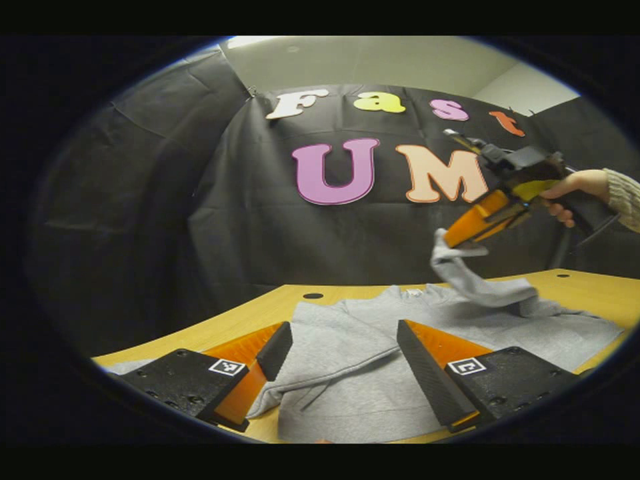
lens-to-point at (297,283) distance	68 centimetres
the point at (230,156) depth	74 centimetres
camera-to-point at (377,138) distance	66 centimetres
